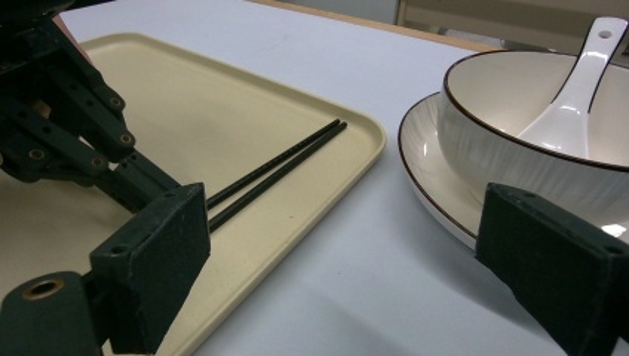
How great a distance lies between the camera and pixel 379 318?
0.143 metres

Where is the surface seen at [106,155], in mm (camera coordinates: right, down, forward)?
(-111, -12, 171)

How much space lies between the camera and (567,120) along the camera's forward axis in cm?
17.7

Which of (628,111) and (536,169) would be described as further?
(628,111)

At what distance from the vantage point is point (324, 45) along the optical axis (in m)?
0.395

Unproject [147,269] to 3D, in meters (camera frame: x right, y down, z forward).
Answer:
(-0.033, 0.018, 0.064)

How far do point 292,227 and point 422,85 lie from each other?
8.41 inches

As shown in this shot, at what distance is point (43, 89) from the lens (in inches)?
6.16

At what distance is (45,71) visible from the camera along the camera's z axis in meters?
0.152

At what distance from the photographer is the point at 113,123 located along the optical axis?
0.166 metres

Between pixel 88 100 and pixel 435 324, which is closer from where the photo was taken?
pixel 435 324

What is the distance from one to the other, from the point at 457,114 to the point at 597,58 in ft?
0.334

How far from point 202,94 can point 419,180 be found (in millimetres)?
214

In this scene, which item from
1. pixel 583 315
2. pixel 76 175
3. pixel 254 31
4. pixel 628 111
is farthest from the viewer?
pixel 254 31

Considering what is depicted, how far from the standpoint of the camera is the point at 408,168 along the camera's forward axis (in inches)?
6.90

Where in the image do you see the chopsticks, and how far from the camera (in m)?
(292, 163), 0.218 m

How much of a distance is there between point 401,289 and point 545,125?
0.412 feet

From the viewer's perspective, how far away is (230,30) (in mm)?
436
